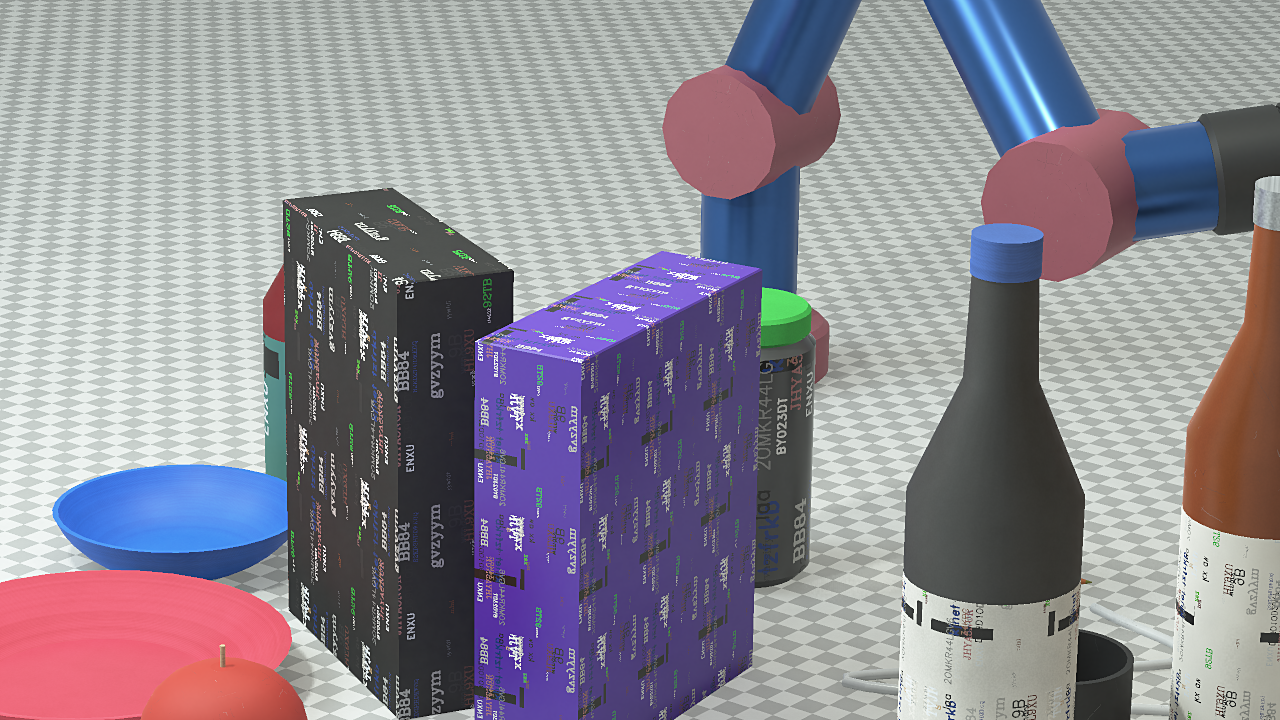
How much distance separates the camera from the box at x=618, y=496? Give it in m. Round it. 1.8 meters
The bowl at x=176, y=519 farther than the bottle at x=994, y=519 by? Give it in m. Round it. 0.5 meters
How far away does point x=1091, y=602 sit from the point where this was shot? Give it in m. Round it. 2.0 meters
